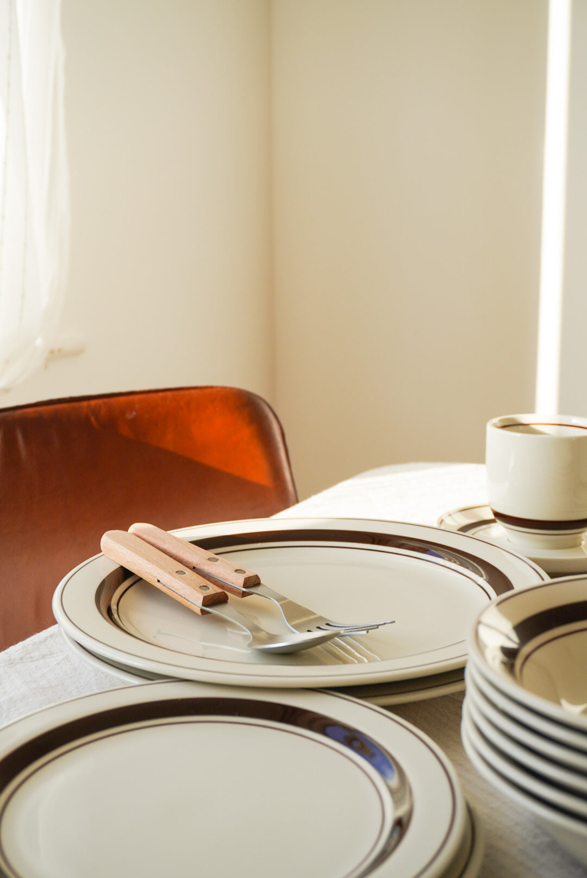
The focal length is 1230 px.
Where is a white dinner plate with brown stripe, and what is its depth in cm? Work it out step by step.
Pixel: (316, 581)
Endpoints: (60, 623), (545, 578)
Size in the image = √((545 - 60)² + (623 - 578)²) = 487 px
Real size ≈ 26.3 cm
Depth = focal length · real size / size in the image = 1230 · 26.3 / 487 = 66.4 cm
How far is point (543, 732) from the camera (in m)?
0.446
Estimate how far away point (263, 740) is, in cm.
52.3
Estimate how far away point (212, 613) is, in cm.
63.9
